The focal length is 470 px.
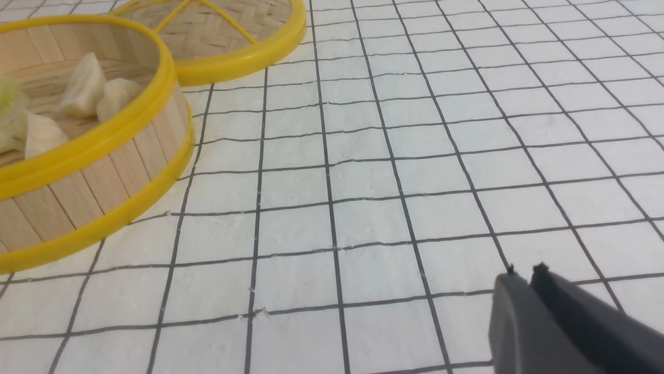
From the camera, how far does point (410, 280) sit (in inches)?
10.27

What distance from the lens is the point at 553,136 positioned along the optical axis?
1.141ft

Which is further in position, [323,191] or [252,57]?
[252,57]

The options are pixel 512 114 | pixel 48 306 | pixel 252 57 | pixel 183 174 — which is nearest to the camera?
pixel 48 306

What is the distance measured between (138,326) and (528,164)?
26.4cm

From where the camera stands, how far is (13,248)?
0.269 m

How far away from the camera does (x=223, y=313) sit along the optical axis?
25.2 cm

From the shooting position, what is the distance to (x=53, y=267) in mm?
282

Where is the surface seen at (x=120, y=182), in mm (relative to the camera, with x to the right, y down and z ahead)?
(-136, -8, 289)

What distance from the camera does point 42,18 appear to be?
0.394 m

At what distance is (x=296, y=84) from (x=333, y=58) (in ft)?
0.179

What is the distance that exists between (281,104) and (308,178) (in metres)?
0.099

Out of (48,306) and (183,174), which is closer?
(48,306)

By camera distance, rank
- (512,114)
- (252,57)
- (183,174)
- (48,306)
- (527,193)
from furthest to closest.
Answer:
(252,57)
(512,114)
(183,174)
(527,193)
(48,306)

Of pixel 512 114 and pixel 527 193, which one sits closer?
pixel 527 193

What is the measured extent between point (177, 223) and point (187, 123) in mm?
86

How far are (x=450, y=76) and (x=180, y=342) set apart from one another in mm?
308

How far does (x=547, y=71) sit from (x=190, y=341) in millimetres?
360

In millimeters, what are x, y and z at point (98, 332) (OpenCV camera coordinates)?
(-127, 71, 248)

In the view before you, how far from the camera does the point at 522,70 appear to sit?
0.417 m

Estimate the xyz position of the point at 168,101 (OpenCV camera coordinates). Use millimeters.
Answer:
(-115, -63, 315)

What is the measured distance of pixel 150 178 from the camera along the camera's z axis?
0.308m

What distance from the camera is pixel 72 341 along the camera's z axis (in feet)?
0.802
